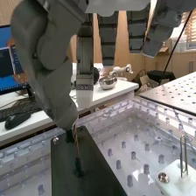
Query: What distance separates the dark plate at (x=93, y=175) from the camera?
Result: 14.3 cm
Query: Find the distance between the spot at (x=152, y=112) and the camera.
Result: 26.6 cm
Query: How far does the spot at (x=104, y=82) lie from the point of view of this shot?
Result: 72.4 cm
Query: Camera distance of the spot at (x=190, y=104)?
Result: 25.5 cm
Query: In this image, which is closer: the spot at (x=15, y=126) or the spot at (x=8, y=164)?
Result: the spot at (x=8, y=164)
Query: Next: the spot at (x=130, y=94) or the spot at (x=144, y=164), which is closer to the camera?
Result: the spot at (x=144, y=164)
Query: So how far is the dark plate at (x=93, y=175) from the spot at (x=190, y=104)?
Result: 23.9 cm
